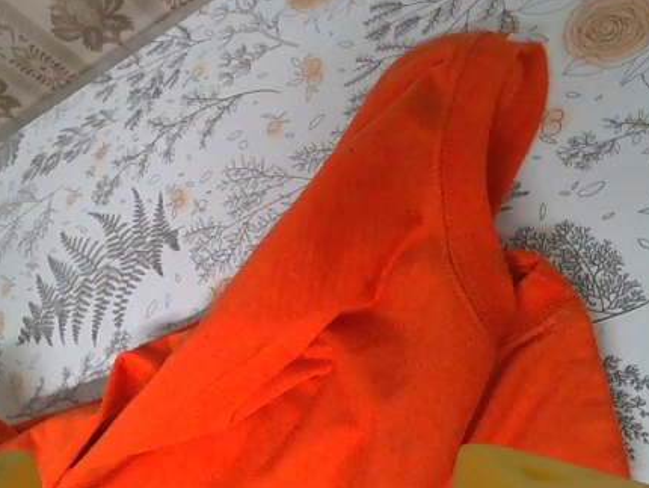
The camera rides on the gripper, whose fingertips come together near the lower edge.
Horizontally, the orange cloth at [356, 342] is offset from the gripper to the right.
The forward distance from the fingertips along the gripper's pointing direction to the orange cloth at [356, 342] is 15 cm.
